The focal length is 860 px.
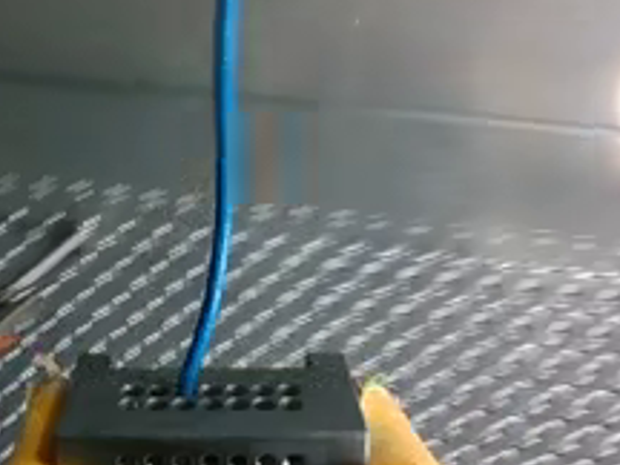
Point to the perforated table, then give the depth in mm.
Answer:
(515, 403), 474 mm

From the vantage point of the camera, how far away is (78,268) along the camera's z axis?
0.459 metres

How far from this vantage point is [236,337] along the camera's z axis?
46.7 cm

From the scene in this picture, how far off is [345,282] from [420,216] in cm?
5.1

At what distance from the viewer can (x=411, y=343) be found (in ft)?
1.532

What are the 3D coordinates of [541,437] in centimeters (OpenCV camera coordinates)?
(12.3, 11.1, 47.8)

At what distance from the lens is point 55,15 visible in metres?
0.431

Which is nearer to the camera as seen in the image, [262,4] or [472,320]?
[262,4]

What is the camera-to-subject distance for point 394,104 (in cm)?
43.9

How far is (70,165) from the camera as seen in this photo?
1.467ft

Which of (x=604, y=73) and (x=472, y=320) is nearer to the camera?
(x=604, y=73)

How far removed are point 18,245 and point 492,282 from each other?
252mm

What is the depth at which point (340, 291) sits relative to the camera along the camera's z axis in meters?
0.461

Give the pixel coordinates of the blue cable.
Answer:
[225,173]

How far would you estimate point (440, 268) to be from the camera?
0.458 meters

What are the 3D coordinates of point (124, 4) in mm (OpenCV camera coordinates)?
(-92, -113, 429)

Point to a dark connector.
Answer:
(210, 426)

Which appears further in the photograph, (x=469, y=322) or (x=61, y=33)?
(x=469, y=322)

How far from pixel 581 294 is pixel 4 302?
0.287 m

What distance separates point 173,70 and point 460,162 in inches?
5.90
